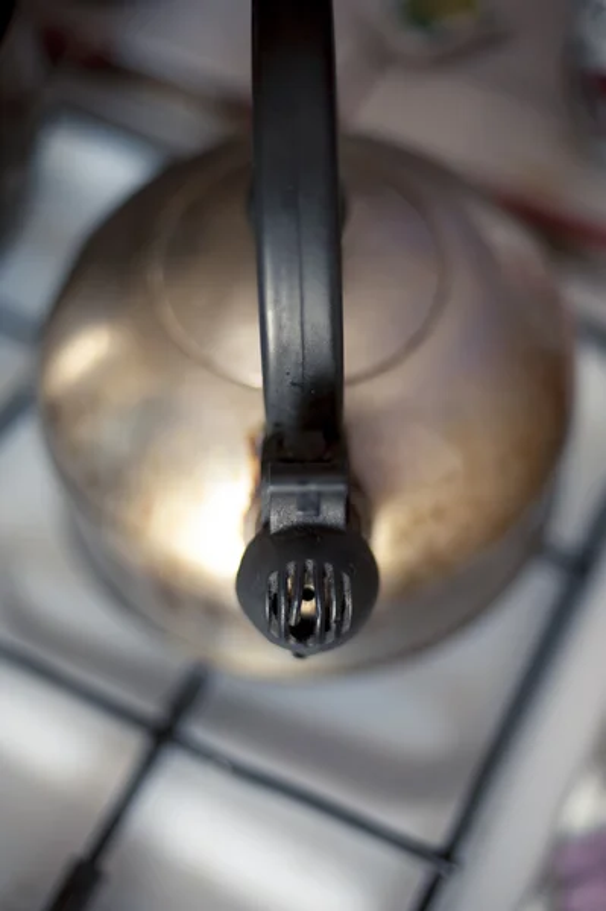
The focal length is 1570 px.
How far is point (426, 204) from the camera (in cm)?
63.2
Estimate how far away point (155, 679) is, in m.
0.680
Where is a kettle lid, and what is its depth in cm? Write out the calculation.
Location: (230, 266)
Edges: (154, 275), (442, 257)
Apparent size = sqrt((442 - 154)**2 + (275 - 257)**2) = 289 px
Actual size ~ 11.2 cm
Distance from the camera = focal length * actual size / apparent size = 1570 * 11.2 / 289 = 60.8 cm
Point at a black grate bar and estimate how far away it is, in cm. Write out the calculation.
Location: (318, 803)
Edges: (175, 740), (454, 864)
Apparent size = sqrt((454 - 175)**2 + (864 - 740)**2) = 305 px
Actual size ~ 12.6 cm
Distance from the camera = focal length * actual size / apparent size = 1570 * 12.6 / 305 = 64.9 cm
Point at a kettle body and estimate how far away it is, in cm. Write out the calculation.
Location: (400, 401)
Edges: (44, 415), (568, 383)
Apparent size = sqrt((568 - 44)**2 + (415 - 383)**2) = 525 px
Actual size ~ 20.4 cm
Distance from the camera = focal length * actual size / apparent size = 1570 * 20.4 / 525 = 61.0 cm
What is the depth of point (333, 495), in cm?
52.0
